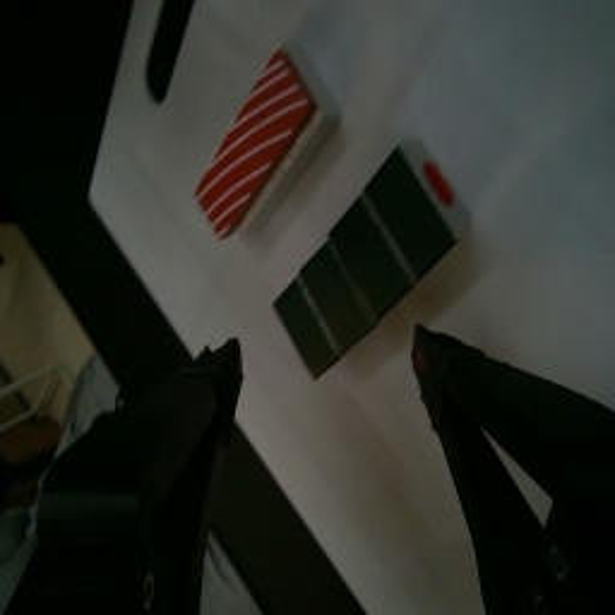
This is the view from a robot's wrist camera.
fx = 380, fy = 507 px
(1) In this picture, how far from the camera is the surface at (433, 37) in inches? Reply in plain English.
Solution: Maybe 6.8 inches.
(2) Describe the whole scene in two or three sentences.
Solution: A dimly lit white board with a slot-shaped opening near one corner holds two toy sushi pieces, one with a red and white striped top and one made of dark green segments in a row with a red spot on its end. The dark jaws of a gripper reach in from the bottom of the view, on either side of the green piece. The area beyond the board is mostly dark, with a lighter patch of background at the left.
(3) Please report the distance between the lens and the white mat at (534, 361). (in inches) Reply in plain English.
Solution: Roughly 7.2 inches from the viewpoint.
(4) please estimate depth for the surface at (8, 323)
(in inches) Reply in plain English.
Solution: Around 94.7 inches.
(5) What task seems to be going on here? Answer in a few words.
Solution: Picking up toy sushi
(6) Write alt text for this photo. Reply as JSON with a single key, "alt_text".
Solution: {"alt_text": "Open gripper jaws over a white board holding a red striped toy sushi piece and a dark green segmented toy roll in dim light"}
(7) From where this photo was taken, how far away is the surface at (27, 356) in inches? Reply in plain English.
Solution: Around 92.4 inches.
